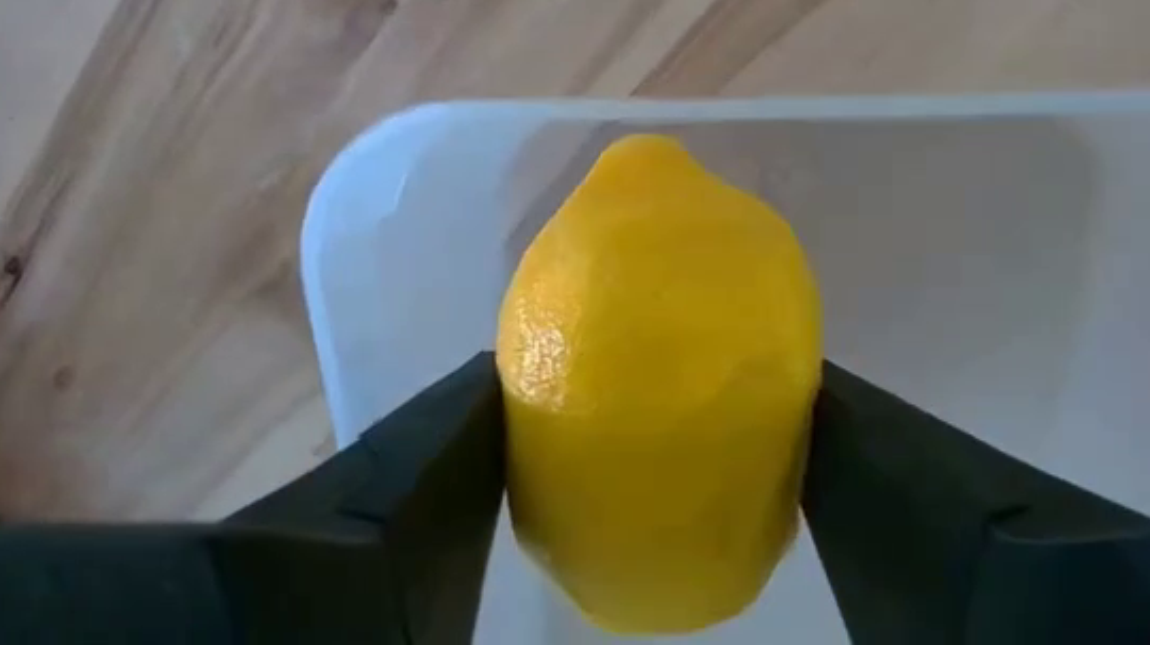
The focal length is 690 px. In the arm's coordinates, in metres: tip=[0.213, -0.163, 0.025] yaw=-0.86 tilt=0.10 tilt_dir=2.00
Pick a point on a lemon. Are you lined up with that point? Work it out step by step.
Lemon: at (654, 384)
Where the gripper would land: (653, 387)
Offset right in the picture ~ 0.000 m
Offset up in the picture ~ 0.014 m
Picture right, in the arm's axes = (cos(yaw), sin(yaw)) = (cos(-0.86), sin(-0.86)) = (0.652, -0.758)
Picture up, in the arm's axes = (-sin(yaw), cos(yaw)) = (0.758, 0.652)
Move = offset right * picture right + offset up * picture up = 0.000 * (0.652, -0.758) + 0.014 * (0.758, 0.652) = (0.011, 0.009) m
Target = tip + move = (0.213, -0.163) + (0.011, 0.009) = (0.224, -0.154) m
Length of the move = sqrt(0.011**2 + 0.009**2) = 0.014 m
Lined up (within 0.02 m)? 0.014 < 0.02, so yes
